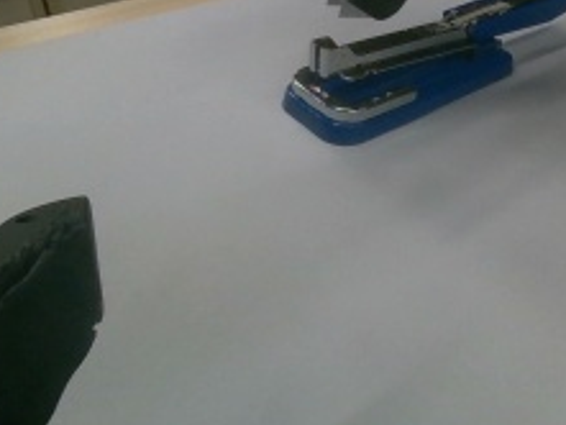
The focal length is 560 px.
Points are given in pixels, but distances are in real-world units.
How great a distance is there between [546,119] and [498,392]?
6.59 inches

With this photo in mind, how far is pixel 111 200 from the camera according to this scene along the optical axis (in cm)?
23.8

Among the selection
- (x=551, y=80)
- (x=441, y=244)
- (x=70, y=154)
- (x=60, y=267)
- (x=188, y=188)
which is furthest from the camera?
(x=551, y=80)

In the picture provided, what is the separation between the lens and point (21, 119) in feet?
0.945

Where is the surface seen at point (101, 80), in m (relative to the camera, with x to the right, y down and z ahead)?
(-0.104, -0.076, 0.318)

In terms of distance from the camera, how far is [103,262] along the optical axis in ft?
0.691

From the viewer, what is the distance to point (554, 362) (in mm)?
174

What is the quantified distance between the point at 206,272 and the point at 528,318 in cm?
11.3

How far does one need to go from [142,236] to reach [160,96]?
111 millimetres

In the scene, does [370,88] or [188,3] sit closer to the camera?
[370,88]

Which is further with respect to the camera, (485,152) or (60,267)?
(485,152)

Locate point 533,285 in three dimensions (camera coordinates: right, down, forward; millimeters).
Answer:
(90, 26, 196)

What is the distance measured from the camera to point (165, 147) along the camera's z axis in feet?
0.877

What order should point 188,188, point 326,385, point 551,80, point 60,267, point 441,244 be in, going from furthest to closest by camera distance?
point 551,80, point 188,188, point 441,244, point 326,385, point 60,267

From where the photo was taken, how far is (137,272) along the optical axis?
207mm

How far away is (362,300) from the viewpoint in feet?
0.637

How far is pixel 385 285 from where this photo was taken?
19.9 centimetres

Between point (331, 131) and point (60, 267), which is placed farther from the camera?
point (331, 131)

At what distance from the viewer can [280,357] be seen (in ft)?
0.585

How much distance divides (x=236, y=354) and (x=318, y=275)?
4.3 cm

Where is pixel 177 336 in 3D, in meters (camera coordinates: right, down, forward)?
(-0.034, 0.040, 0.185)

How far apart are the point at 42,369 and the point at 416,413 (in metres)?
0.117

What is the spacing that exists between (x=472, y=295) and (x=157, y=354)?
4.26 inches
